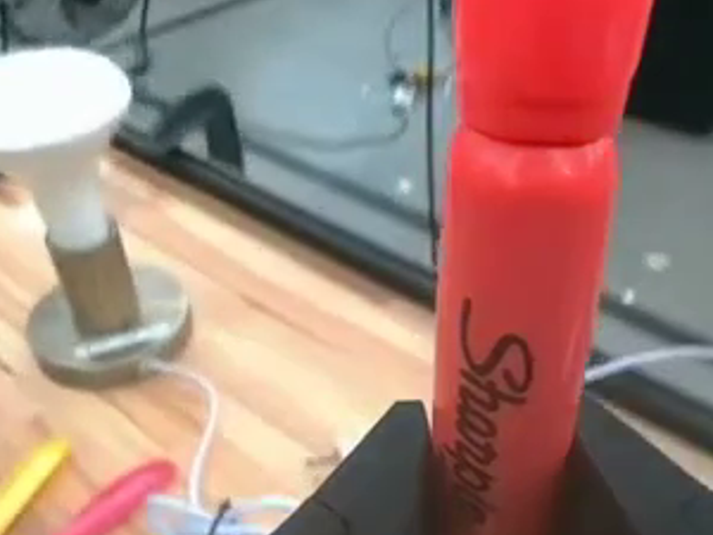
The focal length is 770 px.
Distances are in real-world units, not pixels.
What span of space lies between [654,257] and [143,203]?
1580 millimetres

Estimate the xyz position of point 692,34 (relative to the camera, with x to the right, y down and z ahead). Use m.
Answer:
(0.990, -0.685, 2.226)

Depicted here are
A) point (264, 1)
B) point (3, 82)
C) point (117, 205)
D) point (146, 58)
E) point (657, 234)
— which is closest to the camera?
point (3, 82)

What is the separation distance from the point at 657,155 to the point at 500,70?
2.409 meters

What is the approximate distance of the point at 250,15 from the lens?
325.8 cm

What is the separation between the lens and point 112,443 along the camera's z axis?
0.429 metres

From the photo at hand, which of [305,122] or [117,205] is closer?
[117,205]

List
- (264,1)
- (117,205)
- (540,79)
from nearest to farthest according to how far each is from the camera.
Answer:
(540,79), (117,205), (264,1)

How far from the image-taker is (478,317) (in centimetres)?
7.6

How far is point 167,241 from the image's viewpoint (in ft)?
1.894

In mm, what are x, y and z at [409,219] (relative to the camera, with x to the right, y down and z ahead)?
(145, -125, 2067)

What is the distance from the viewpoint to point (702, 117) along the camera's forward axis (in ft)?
7.679

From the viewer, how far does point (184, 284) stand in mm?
535

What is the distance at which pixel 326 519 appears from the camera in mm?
68

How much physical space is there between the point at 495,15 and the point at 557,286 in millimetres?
26

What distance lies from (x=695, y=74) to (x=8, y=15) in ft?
7.195

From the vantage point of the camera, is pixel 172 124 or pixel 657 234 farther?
pixel 657 234

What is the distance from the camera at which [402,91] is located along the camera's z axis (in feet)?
8.738

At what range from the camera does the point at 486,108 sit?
0.069m

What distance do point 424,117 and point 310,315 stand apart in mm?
2084

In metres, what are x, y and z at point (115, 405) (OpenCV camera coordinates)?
(-0.139, 0.080, 0.451)

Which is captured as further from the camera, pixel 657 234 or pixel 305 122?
pixel 305 122

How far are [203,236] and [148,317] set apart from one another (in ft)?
0.372
